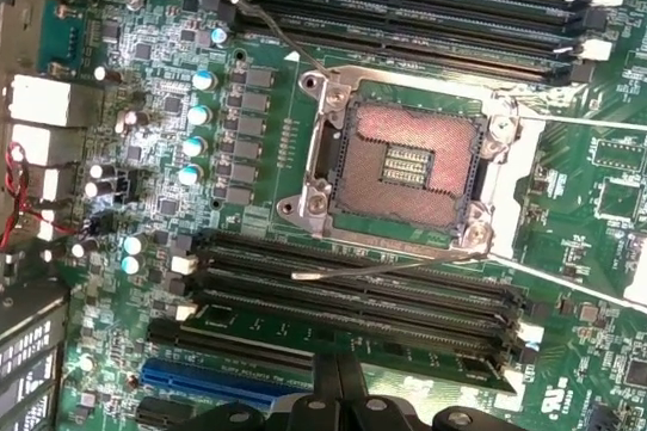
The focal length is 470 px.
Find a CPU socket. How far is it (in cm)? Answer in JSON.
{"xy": [404, 179], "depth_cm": 20.6}
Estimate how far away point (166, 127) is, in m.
0.212
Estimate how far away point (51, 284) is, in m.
0.221
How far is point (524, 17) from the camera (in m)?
0.192
